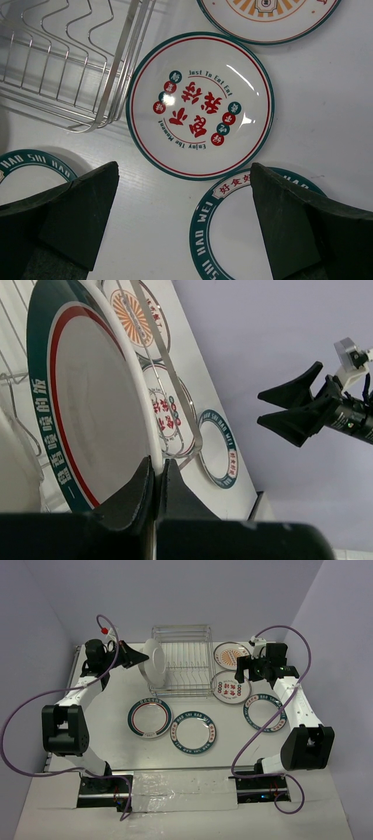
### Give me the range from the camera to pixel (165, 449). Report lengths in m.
0.545

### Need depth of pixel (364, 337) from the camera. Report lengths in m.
0.695

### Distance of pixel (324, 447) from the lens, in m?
0.810

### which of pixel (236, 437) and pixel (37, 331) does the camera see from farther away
pixel (236, 437)

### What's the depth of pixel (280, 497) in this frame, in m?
0.909

